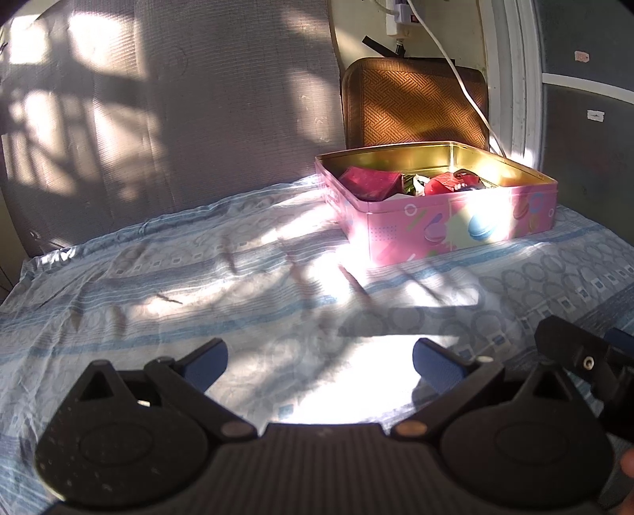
* **the filled pink tin at [455, 221] distance to camera:** 29.3 centimetres
* **the filled pink tin at [455, 221] distance from the point at [264, 139]:** 37.5 centimetres
* **viewer distance to the bed at [178, 277]:** 33.7 centimetres
* **greater camera distance (the point at [212, 256], the point at [425, 113]):** the point at [425, 113]
